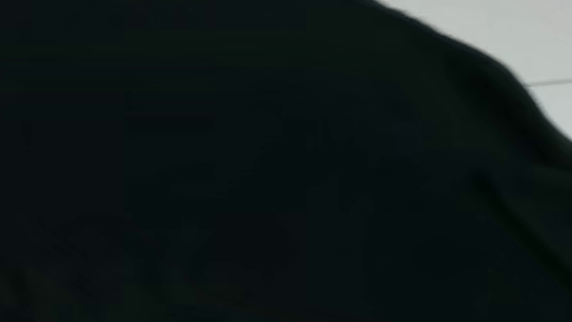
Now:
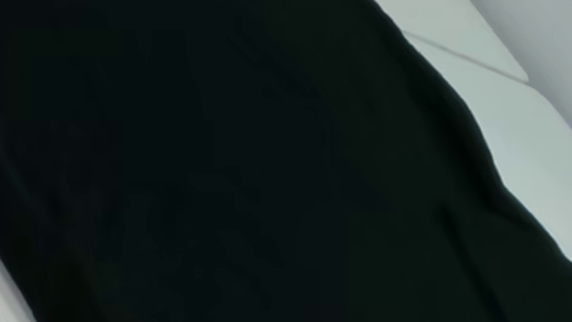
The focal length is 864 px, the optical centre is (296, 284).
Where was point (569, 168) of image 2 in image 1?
out of view
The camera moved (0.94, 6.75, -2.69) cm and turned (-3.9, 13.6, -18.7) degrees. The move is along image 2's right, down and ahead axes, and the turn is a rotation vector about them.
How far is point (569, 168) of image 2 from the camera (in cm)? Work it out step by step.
Match in image 1: out of view, so can't triangulate
Estimated depth ≈ 87.3 cm
